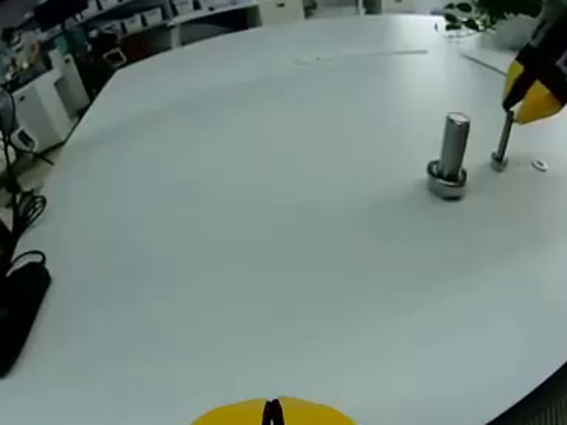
Input: Tell me if the point at (420, 422) is farther away than the point at (335, 255). Answer yes or no.
Output: no
Input: Work out whether the point at (174, 419) or the point at (374, 240) is the more distant one.
Output: the point at (374, 240)
Input: Depth to the point at (440, 202), please. Answer in cm. Round it.
Output: 24cm
Input: I need to know if the point at (237, 232) is closer than 10cm to the camera. Answer yes or no.
Output: no
Input: What depth would a depth sensor at the camera report for the point at (513, 196) (cm)? Round it.
Output: 23cm
